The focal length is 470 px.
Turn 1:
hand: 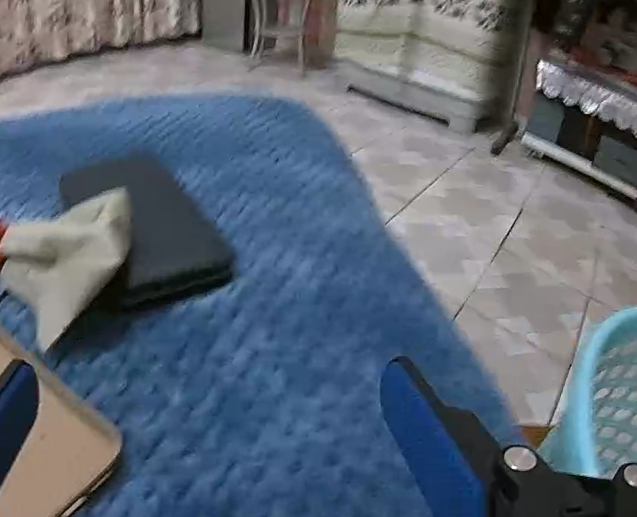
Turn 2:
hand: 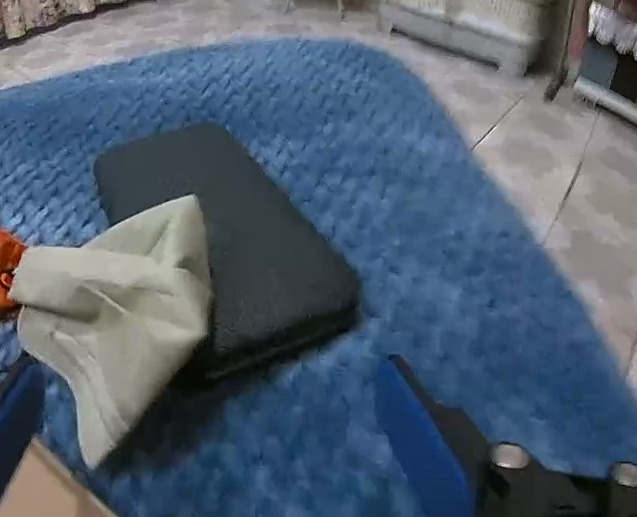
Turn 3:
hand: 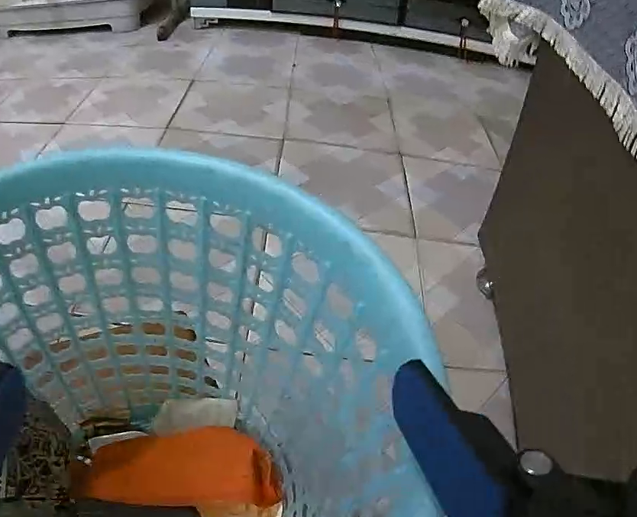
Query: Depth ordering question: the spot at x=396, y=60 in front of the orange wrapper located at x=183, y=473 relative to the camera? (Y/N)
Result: N
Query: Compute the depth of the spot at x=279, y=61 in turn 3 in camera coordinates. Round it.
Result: 154 cm
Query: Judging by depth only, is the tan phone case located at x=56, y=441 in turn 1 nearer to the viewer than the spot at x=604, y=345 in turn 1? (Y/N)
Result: Y
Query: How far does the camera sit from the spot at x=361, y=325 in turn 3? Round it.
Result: 19 cm
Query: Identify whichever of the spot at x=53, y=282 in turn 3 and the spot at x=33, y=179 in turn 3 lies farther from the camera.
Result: the spot at x=53, y=282 in turn 3
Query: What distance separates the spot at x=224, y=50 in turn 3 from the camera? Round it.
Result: 157 cm
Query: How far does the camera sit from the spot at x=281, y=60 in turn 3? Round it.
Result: 154 cm
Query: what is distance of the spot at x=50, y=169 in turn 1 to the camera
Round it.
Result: 34 cm
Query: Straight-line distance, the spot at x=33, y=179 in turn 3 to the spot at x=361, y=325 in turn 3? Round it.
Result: 17 cm
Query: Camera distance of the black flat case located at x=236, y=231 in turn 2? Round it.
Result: 20 cm
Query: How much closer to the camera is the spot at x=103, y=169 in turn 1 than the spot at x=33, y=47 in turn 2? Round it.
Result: 150 cm
